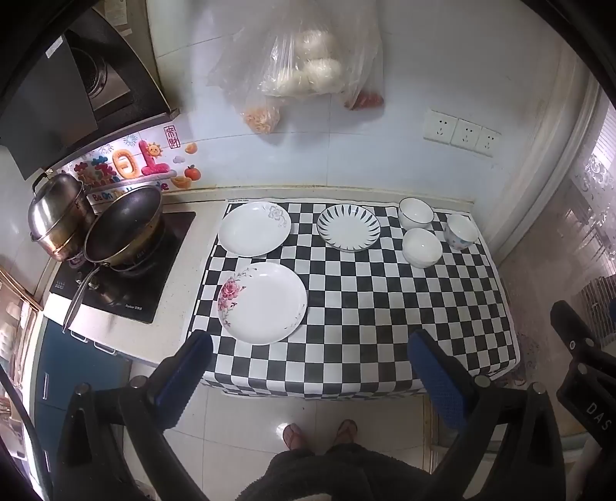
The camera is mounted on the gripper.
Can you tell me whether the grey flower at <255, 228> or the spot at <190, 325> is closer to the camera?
the spot at <190, 325>

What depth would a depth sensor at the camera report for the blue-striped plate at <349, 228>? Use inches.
27.6 inches

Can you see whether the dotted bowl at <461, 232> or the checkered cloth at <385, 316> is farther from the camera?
the dotted bowl

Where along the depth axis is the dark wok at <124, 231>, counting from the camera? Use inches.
24.9 inches

